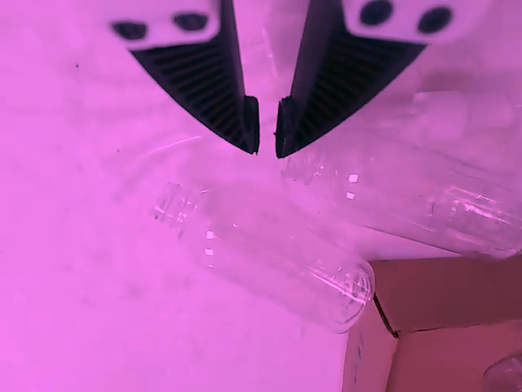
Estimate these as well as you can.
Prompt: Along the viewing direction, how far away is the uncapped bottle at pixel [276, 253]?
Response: Around 0.206 meters

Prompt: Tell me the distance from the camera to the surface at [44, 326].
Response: Around 0.228 meters

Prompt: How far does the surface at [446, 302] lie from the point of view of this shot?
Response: Around 0.179 meters

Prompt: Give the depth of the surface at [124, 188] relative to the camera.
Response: Around 0.186 meters

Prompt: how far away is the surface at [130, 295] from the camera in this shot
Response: Around 0.218 meters

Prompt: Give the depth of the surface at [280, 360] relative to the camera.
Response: Around 0.241 meters

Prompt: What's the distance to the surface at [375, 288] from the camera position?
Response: Around 0.190 meters

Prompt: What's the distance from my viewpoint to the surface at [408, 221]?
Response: Around 0.198 meters

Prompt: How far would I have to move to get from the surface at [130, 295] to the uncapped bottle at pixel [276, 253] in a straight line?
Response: Around 0.091 meters

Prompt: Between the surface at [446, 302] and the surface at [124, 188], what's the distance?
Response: Around 0.168 meters

